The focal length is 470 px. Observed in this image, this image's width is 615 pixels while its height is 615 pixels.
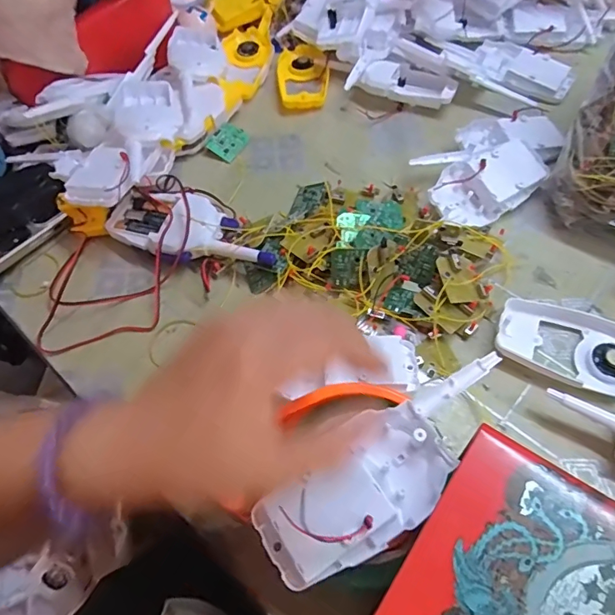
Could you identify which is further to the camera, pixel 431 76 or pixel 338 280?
pixel 431 76

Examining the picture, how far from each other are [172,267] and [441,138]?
0.998 feet

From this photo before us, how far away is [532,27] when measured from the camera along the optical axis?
559 millimetres

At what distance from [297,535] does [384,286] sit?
22.2cm

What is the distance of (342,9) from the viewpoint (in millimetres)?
545

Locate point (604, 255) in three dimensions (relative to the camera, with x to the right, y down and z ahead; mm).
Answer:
(259, -45, 413)

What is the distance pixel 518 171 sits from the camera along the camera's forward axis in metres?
0.432

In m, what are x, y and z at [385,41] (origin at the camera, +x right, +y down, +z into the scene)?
(0.090, -0.307, 0.546)

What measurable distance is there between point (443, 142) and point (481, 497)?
1.220 feet

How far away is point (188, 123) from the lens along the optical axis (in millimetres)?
484

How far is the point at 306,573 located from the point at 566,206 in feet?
1.182

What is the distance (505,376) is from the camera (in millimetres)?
361

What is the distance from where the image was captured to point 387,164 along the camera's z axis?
48.0cm

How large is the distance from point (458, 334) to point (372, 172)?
0.196m

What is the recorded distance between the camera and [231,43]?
1.912 feet

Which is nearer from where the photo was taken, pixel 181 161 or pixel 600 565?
pixel 600 565

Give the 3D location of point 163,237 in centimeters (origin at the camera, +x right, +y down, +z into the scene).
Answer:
(-12.5, -6.1, 41.3)

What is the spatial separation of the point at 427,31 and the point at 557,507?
1.729ft

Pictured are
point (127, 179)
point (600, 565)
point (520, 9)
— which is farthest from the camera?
point (520, 9)

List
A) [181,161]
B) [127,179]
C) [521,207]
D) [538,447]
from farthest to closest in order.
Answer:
[181,161]
[521,207]
[127,179]
[538,447]

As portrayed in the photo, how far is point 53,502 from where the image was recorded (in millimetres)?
204

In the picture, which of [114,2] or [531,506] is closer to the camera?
[531,506]

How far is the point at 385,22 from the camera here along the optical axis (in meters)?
0.550
